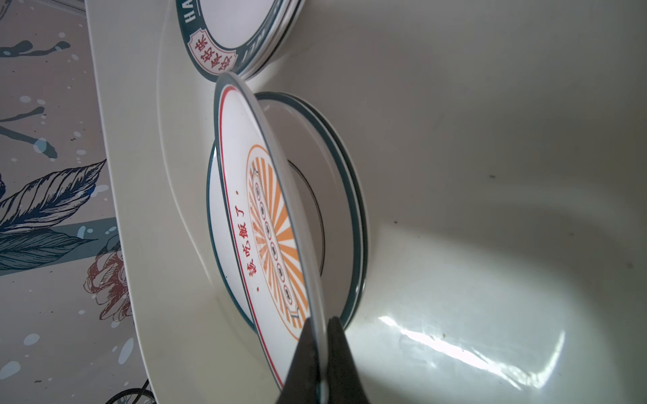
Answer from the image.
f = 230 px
Query: Tell me how far into the scene the surface at column 467, row 183 sits, measured from the camera. Use centimeters. Roughly is fine.
Result: 10
Query: what is distance of the surface at column 443, row 346 to the camera
Use centimeters. Roughly is fine.
Result: 12
Query: Do you think the surface at column 419, row 174 or the surface at column 544, row 208 is closer to the camera?
Result: surface at column 544, row 208
Query: Determine whether the surface at column 60, row 220 or the surface at column 453, row 55 is closer to the camera.
Result: surface at column 453, row 55
Query: From the camera, how far is the surface at column 99, row 176? Use centimeters. Roughly is fine.
Result: 57
